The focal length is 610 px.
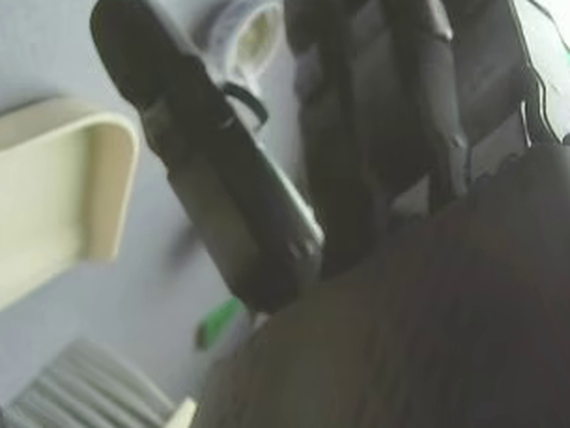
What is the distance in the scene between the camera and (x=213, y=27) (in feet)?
0.936

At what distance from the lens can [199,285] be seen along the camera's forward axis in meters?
0.470

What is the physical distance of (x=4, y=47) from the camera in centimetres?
19.5

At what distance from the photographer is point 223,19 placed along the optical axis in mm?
280

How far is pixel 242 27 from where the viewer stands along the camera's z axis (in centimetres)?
27.4

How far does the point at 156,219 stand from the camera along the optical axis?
0.350m
